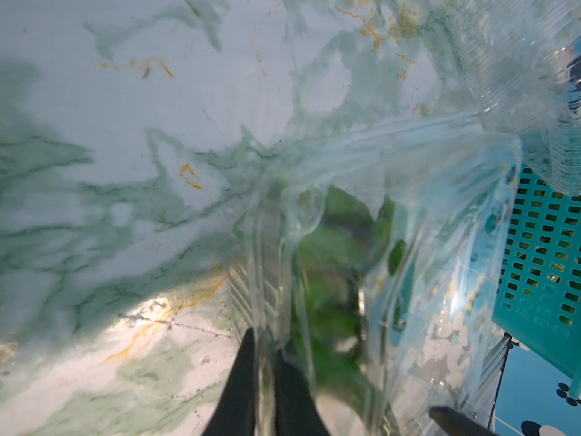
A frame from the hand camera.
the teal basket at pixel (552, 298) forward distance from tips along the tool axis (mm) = 114
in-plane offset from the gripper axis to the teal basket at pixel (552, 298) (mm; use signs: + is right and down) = (283, 104)
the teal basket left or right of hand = right
